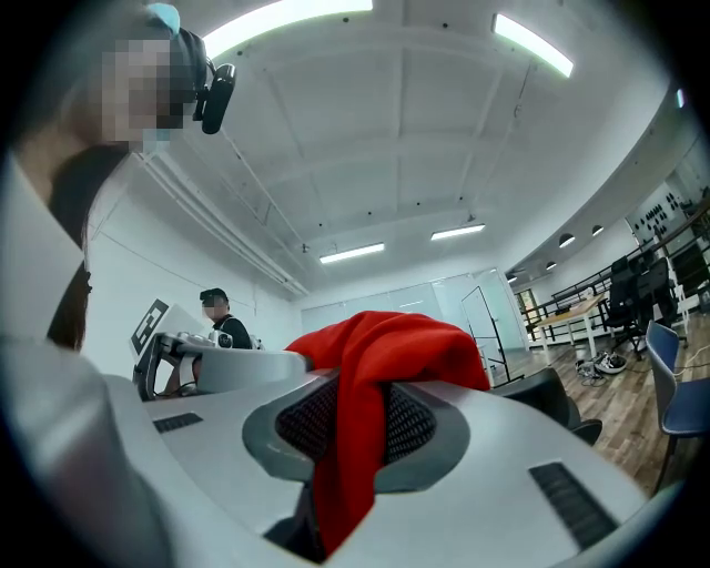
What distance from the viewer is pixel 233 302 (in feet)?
7.567

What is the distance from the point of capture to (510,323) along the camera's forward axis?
11.229 feet

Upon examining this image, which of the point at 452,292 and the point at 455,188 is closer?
the point at 455,188

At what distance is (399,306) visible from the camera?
3.897m

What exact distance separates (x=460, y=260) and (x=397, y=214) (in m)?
2.188

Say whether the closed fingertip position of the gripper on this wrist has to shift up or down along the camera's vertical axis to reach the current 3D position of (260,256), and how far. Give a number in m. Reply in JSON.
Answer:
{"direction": "up", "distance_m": 0.486}

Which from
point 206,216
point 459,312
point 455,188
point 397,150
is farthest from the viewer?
point 459,312

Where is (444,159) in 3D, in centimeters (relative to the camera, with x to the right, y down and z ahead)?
(155.8, -225.0, 241.2)

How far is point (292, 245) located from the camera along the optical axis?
3669 mm

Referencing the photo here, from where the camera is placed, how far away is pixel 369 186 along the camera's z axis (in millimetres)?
2851

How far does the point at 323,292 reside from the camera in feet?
13.925

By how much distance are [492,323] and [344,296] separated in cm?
317.4

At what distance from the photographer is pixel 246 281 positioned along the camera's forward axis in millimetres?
2751

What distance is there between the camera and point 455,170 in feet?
8.597

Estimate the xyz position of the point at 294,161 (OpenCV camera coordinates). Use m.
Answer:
(-0.986, -1.908, 2.178)

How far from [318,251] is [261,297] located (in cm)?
168.7

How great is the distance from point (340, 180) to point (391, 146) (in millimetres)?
1015

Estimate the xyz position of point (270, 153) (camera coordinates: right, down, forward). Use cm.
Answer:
(-131.1, -194.8, 196.1)

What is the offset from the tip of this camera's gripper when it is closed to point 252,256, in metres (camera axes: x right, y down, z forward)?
(-1.652, -0.477, 2.258)

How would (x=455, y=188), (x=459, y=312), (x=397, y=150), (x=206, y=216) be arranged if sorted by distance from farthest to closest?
(x=459, y=312) > (x=455, y=188) > (x=397, y=150) > (x=206, y=216)

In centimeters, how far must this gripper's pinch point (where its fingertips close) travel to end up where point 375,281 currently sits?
409.8

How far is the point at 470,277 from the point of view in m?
3.899

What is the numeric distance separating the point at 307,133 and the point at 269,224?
6.227 ft

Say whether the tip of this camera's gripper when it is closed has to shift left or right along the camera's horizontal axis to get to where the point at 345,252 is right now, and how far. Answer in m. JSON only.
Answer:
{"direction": "left", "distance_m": 0.218}

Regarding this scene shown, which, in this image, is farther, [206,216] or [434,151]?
[434,151]

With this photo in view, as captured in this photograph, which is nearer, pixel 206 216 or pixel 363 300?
pixel 206 216

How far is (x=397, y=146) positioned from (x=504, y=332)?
15.672 ft
